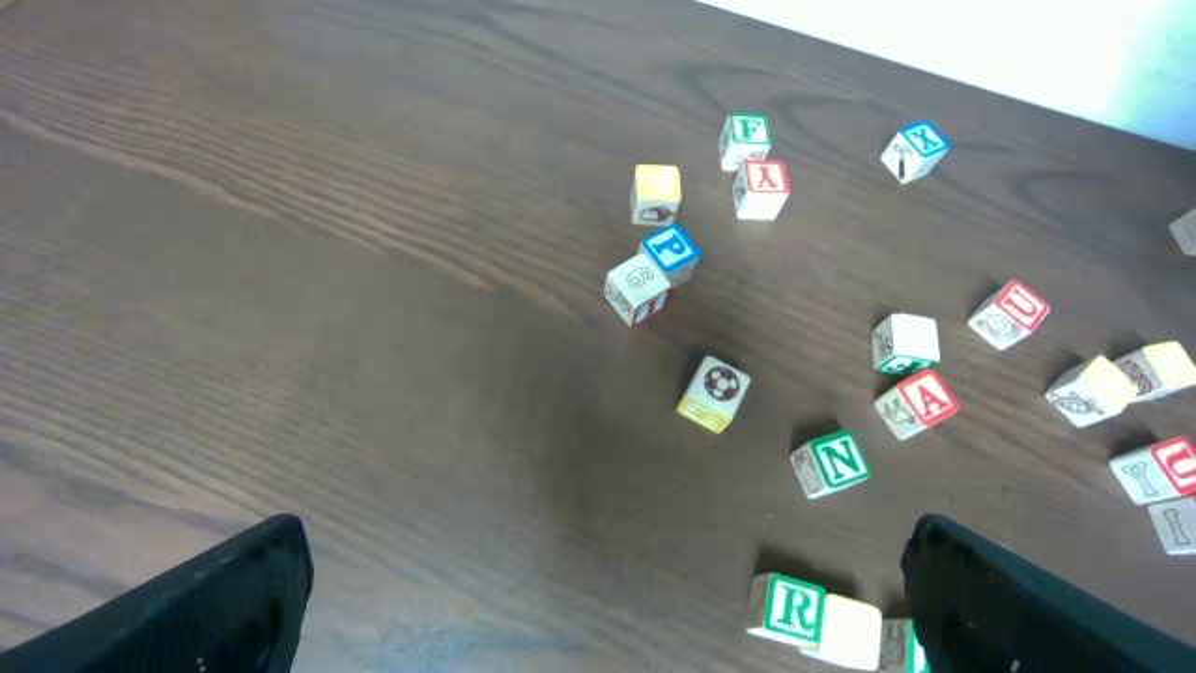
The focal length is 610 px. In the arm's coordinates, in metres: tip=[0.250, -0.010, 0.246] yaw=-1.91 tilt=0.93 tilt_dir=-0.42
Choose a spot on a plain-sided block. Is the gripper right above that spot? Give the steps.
Plain-sided block: at (1094, 391)
Spot straight below the gripper: (544, 615)
Gap right in the picture ≈ 0.336 m
Gap up in the picture ≈ 0.130 m
Picture right, in the arm's axes = (cos(yaw), sin(yaw)) = (cos(-1.91), sin(-1.91)) = (-0.333, -0.943)
Picture up, in the arm's axes = (-sin(yaw), cos(yaw)) = (0.943, -0.333)
Move = gap right × picture right + gap up × picture up = 0.336 × (-0.333, -0.943) + 0.130 × (0.943, -0.333) = (0.011, -0.360) m
Target = tip + move = (0.250, -0.010) + (0.011, -0.360) = (0.261, -0.370) m
Distance to move = √(0.011² + (-0.360)²) = 0.360 m
Lined up (within 0.02 m)? 0.360 ≥ 0.02, so no
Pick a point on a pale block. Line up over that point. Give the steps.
Pale block: at (720, 384)
Spot straight below the gripper: (544, 615)
Gap right in the picture ≈ 0.095 m
Gap up in the picture ≈ 0.125 m
Picture right, in the arm's axes = (cos(yaw), sin(yaw)) = (cos(-1.91), sin(-1.91)) = (-0.333, -0.943)
Picture up, in the arm's axes = (-sin(yaw), cos(yaw)) = (0.943, -0.333)
Move = gap right × picture right + gap up × picture up = 0.095 × (-0.333, -0.943) + 0.125 × (0.943, -0.333) = (0.086, -0.131) m
Target = tip + move = (0.250, -0.010) + (0.086, -0.131) = (0.336, -0.141) m
Distance to move = √(0.086² + (-0.131)²) = 0.157 m
Lined up before the move (within 0.02 m)? 0.157 ≥ 0.02, so no
